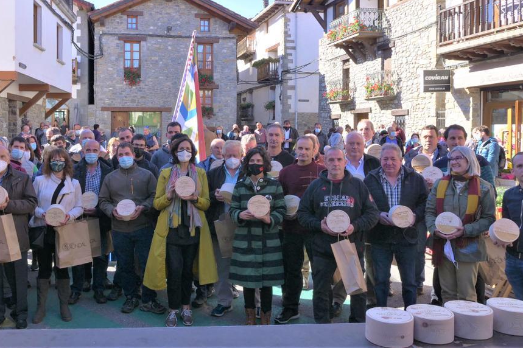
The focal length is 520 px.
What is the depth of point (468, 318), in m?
2.516
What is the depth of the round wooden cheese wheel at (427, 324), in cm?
248.6
